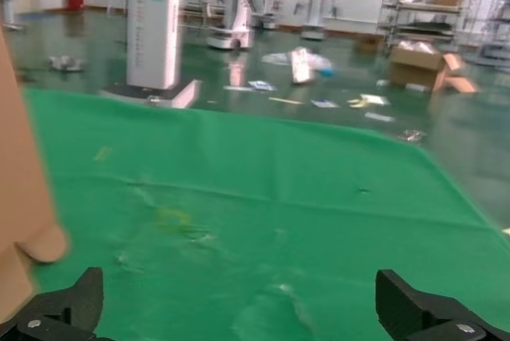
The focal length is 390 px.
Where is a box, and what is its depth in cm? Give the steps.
Position in the image: (431, 70)
Edges: (431, 89), (435, 53)
Size in the image = √((435 - 431)² + (89 - 53)²) = 36 px
True size ≈ 35.8 cm
Distance = focal length · true size / size in the image = 390 · 35.8 / 36 = 387.8 cm
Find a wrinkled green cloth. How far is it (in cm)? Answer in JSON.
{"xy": [237, 231], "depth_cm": 46.0}
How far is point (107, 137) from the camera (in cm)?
68.5
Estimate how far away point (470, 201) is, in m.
0.57
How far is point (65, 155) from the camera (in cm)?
61.2
